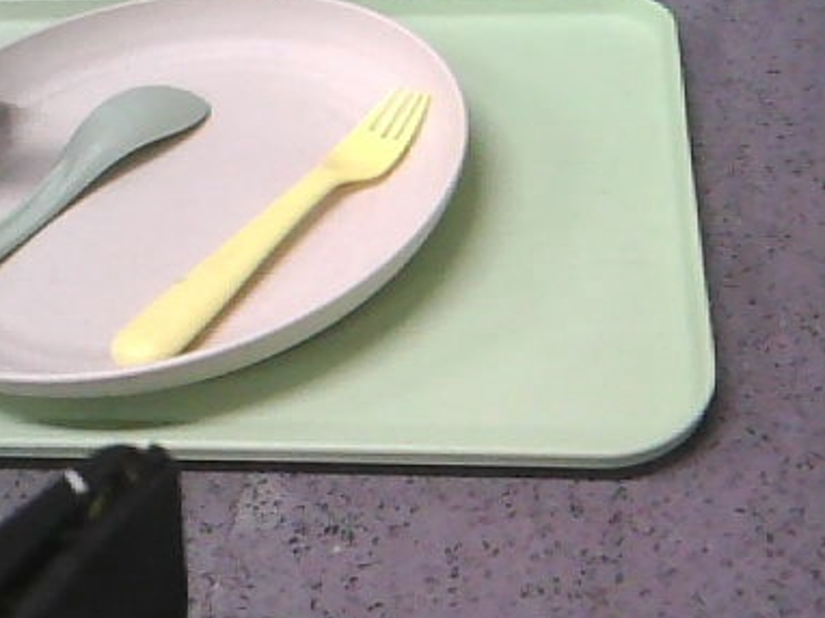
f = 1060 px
### Looking at the gripper, is the plate at (283, 74) off to its left or its right? Tell me briefly.
Left, as far as I can tell.

### what depth is the plate at (283, 74) at
Tell me briefly.
456 mm from the camera.

